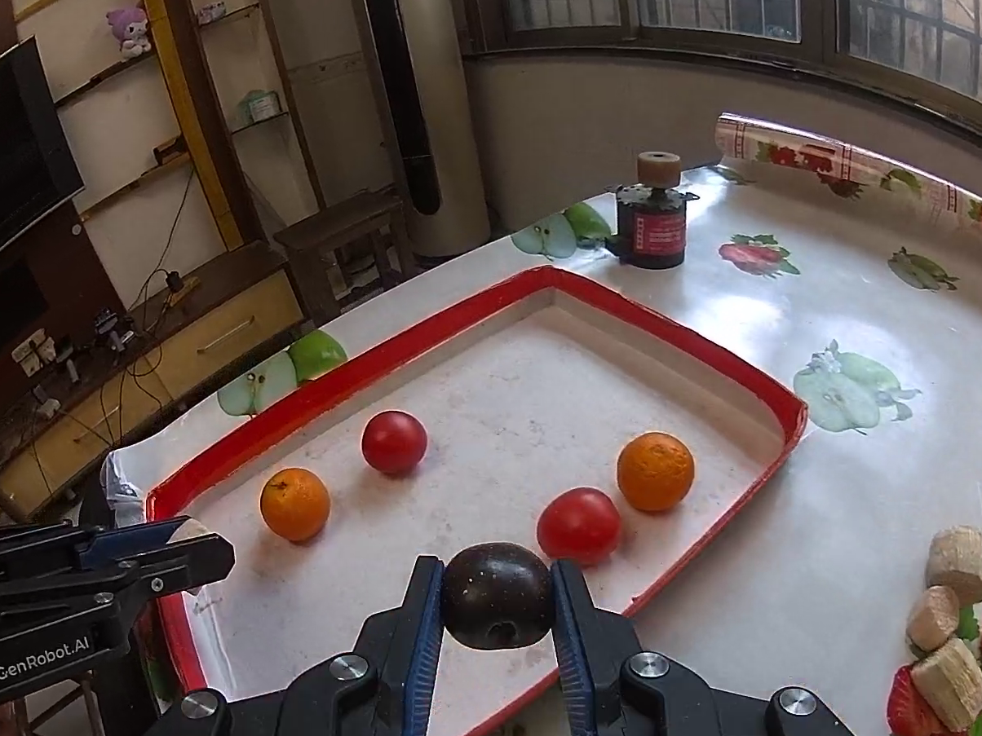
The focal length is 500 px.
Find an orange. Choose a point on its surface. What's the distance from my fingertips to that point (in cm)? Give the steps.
Where the fingertips would meet: at (497, 580), depth ≈ 12.9 cm
Orange: at (654, 467), depth ≈ 20.4 cm
Ahead = object depth - fingertip depth = 20.4 - 12.9 = 7.5 cm
Right of the fingertips ≈ 6.7 cm
Down from the fingertips ≈ -2.6 cm
Total distance = √(ahead² + right² + down²) = √(7.5² + 6.7² + (-2.6)²) = 10.4 cm
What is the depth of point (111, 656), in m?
0.102
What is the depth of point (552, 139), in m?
1.644
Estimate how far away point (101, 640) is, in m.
0.102
